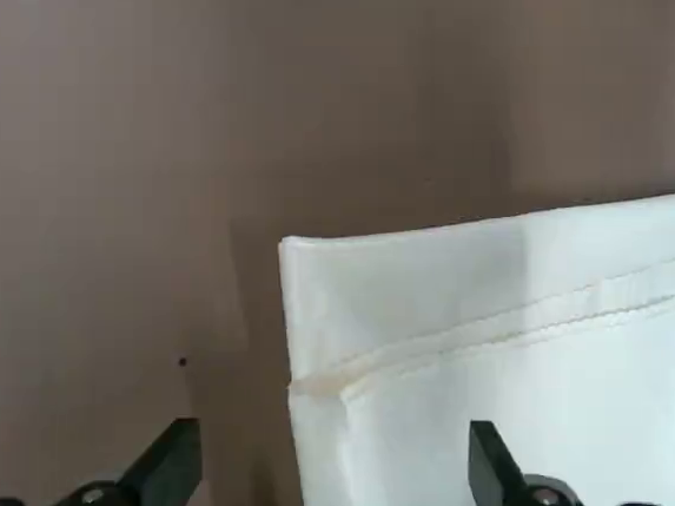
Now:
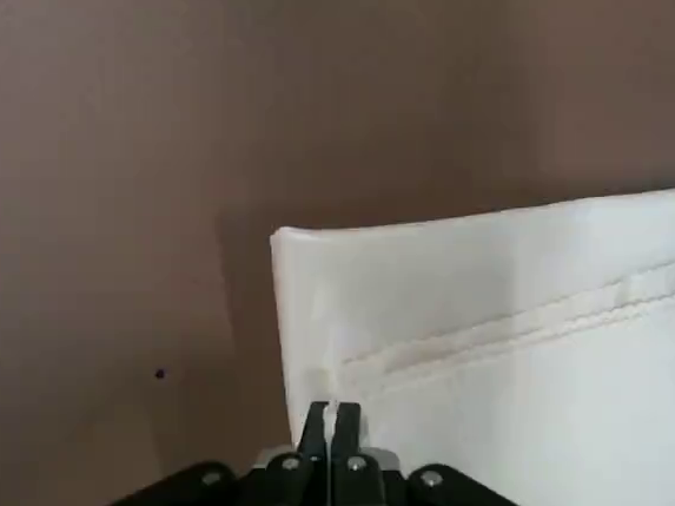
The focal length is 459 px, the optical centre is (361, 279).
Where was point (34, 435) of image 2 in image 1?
[73, 414]
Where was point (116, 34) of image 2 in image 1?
[142, 63]
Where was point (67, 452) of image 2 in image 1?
[101, 429]
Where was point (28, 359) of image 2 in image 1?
[67, 347]
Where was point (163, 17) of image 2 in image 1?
[183, 46]
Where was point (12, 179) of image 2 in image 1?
[53, 191]
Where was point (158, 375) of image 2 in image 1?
[181, 363]
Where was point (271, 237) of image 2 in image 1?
[279, 245]
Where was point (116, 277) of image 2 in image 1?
[142, 276]
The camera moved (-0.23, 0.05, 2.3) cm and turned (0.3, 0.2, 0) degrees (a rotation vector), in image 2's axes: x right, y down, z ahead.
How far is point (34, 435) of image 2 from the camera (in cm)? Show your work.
In image 1: (73, 414)
Lens distortion: small
Corrected for the turn = (73, 414) rotated by (-0.3, -0.2, 0) degrees = (70, 417)
Parallax in x = 70 - 34 = 36 px
Pixels from centre = 70 - 361 = -291 px
Depth = (focal length · move right - pixels from centre · move ahead) / parallax = (459 · (-0.23) - (-291) · 2.3) / 36 = (-105.57 - (-669.3)) / 36 = 563.73 / 36 = 15.7 cm
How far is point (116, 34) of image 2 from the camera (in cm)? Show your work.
In image 1: (142, 63)
Lens distortion: small
Corrected for the turn = (142, 63) rotated by (-0.3, -0.2, 0) degrees = (141, 66)
Parallax in y = 66 - 34 = 32 px
Pixels from centre = 66 - 279 = -213 px
Depth = (focal length · move down - pixels from centre · move ahead) / parallax = (459 · 0.05 - (-213) · 2.3) / 32 = (22.95 - (-489.9)) / 32 = 512.85 / 32 = 16.0 cm
